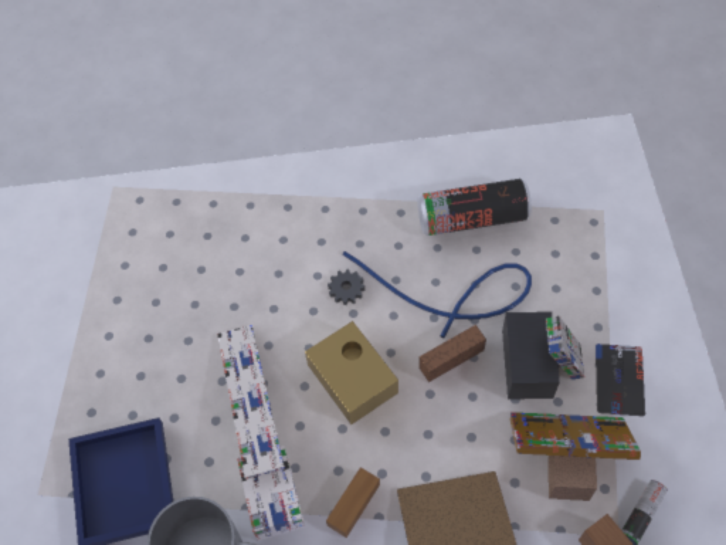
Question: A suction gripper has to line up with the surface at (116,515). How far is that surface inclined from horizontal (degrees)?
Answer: 0 degrees.

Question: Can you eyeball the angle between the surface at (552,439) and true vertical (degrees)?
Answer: 42 degrees.

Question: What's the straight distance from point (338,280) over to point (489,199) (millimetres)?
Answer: 209 mm.

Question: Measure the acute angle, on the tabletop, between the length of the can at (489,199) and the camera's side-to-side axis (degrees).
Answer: 9 degrees.

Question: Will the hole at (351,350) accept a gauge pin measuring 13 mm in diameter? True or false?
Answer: True.

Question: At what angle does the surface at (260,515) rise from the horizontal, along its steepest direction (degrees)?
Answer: 0 degrees.

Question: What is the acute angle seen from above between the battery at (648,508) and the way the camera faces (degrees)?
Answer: 39 degrees.

